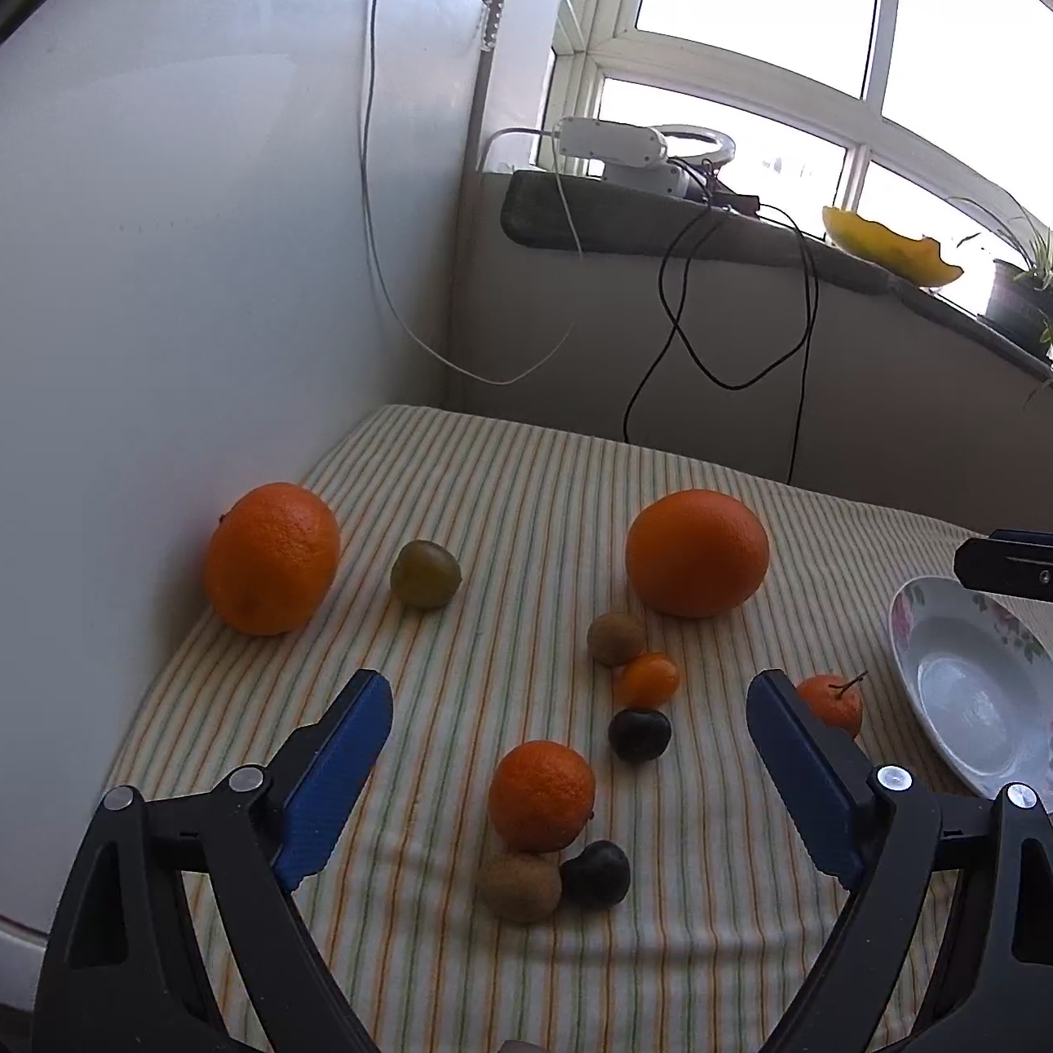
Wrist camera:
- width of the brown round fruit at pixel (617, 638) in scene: 2.5 centimeters
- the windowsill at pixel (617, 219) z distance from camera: 42.0 centimeters
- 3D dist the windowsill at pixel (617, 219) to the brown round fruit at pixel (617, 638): 41.3 centimeters
